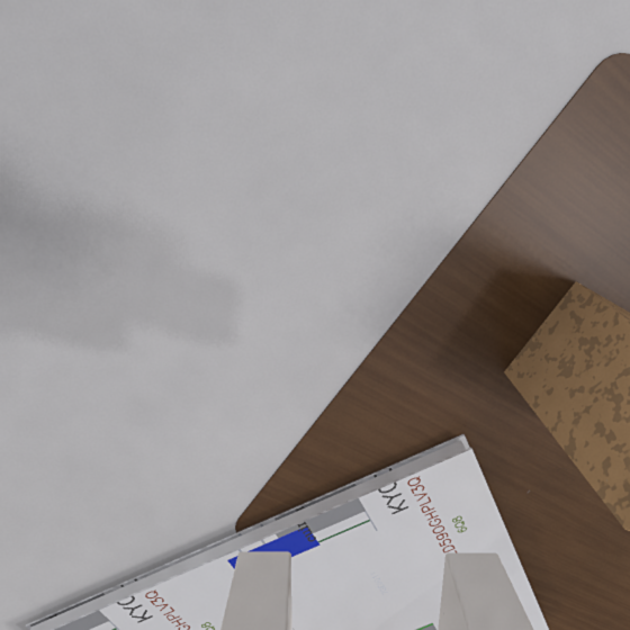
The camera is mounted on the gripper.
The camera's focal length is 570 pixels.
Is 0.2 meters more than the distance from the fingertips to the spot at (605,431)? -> Yes
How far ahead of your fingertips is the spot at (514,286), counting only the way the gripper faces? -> 11.2 centimeters
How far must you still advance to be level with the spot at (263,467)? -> 11.2 centimeters
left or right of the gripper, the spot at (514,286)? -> Right
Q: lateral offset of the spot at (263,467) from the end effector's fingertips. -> 3.0 centimeters left
